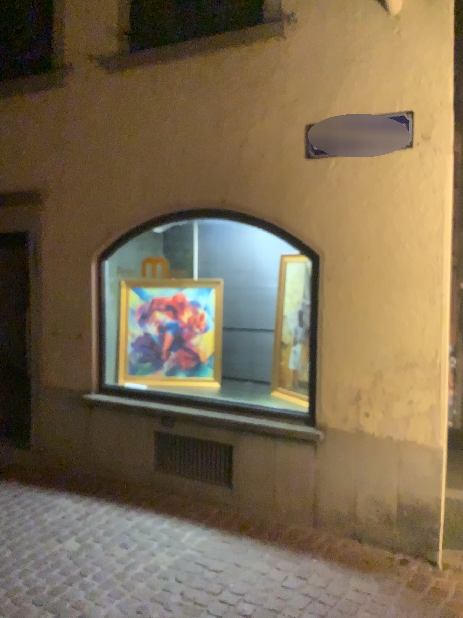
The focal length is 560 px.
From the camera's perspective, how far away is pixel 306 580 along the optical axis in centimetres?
302

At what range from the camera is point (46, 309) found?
4.81 m

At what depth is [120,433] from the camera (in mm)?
4424

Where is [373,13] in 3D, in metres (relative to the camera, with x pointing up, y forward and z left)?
(1.76, 3.31, -0.85)

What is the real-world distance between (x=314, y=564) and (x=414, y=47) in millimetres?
3021

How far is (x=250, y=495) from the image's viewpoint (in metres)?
3.86

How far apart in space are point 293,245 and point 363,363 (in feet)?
2.87

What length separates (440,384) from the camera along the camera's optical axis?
3183 mm

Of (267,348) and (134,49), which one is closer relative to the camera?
(134,49)

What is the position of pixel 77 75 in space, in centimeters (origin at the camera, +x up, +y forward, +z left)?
(188, 448, 124)

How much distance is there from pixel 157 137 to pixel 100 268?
3.74 feet

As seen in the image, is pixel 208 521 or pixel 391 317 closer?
pixel 391 317

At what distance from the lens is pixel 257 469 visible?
3836 mm

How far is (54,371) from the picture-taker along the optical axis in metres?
4.78

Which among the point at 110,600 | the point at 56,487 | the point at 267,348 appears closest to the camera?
the point at 110,600

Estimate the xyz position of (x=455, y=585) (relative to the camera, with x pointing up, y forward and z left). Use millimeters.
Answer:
(-1502, 3028, -1220)

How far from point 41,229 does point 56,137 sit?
0.78 m

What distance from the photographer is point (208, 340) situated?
187 inches

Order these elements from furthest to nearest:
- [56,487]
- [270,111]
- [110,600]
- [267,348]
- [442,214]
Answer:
[267,348]
[56,487]
[270,111]
[442,214]
[110,600]

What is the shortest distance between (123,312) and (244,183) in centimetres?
169

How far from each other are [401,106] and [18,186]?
331 centimetres

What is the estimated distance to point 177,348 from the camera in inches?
188

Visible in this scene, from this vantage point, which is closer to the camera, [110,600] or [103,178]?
[110,600]
